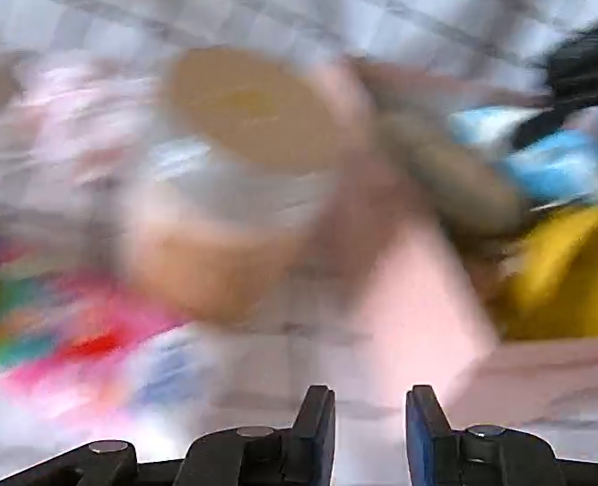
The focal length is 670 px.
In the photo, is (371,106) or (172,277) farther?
(371,106)

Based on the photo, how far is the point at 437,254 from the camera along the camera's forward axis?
0.268 meters

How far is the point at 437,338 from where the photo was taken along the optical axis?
26.5 cm

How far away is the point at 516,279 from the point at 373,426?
10.9 cm

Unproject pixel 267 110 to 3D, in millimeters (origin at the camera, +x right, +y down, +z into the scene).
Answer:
(-12, -47, 236)

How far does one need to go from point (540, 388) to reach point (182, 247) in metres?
0.167

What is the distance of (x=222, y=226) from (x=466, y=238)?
0.555 ft

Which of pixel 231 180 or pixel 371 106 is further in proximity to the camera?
pixel 371 106

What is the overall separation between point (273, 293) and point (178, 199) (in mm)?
113

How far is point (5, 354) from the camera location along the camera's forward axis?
0.729 ft

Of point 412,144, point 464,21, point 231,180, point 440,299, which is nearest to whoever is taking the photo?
point 231,180

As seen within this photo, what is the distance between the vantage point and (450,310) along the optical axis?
0.260 metres

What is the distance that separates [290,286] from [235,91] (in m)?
0.119

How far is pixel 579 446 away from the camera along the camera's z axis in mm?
326

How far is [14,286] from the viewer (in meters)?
0.240

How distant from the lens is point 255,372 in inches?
11.23

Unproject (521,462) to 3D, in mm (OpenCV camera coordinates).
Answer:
(31, 31, 86)

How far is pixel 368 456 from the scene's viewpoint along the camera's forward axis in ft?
0.912

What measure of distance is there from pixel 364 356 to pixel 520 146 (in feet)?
0.486

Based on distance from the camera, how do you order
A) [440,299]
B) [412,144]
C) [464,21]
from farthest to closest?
[464,21]
[412,144]
[440,299]

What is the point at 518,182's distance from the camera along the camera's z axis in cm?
35.4

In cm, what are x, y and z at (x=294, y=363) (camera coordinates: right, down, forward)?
(-0.2, 5.4, 29.7)

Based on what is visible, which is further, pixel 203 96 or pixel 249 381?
pixel 249 381
